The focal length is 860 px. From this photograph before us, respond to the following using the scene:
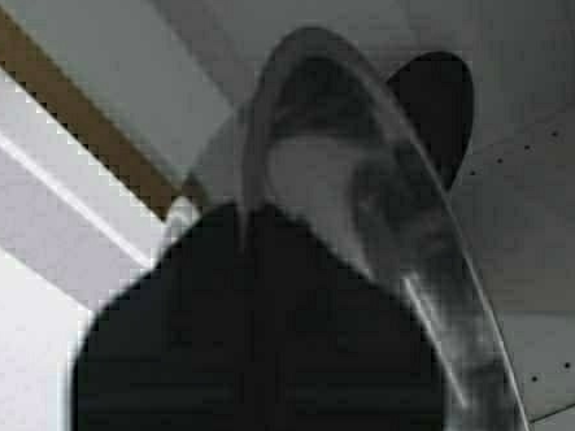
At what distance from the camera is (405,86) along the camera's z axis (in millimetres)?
723

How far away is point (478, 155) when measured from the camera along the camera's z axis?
33.13 inches

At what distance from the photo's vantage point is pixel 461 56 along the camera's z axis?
0.768 m

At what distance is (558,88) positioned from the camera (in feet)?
2.676
